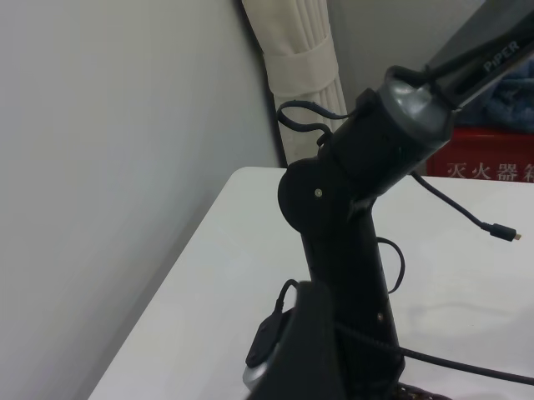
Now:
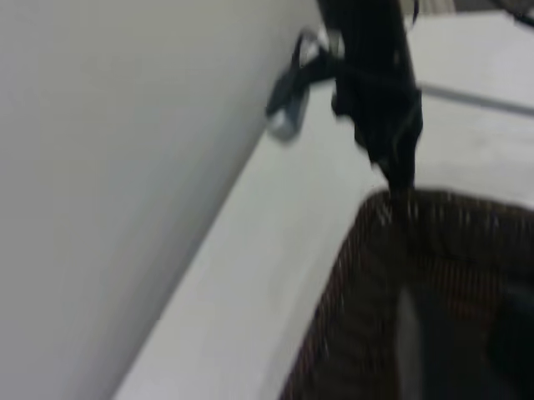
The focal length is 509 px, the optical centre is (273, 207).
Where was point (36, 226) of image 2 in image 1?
out of view
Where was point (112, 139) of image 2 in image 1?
out of view
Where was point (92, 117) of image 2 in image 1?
out of view
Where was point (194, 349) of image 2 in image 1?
out of view
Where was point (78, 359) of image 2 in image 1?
out of view
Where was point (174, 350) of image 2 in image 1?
out of view
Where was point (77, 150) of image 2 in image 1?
out of view
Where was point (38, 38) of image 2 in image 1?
out of view
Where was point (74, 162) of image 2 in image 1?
out of view
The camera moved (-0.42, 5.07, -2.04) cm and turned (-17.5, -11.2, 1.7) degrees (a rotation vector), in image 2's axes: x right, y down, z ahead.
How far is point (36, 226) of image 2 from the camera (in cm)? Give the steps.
Same point in image 1: out of view, so can't triangulate
Depth: about 59.1 cm
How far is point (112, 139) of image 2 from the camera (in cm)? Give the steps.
Same point in image 1: out of view, so can't triangulate
Depth: about 65.9 cm
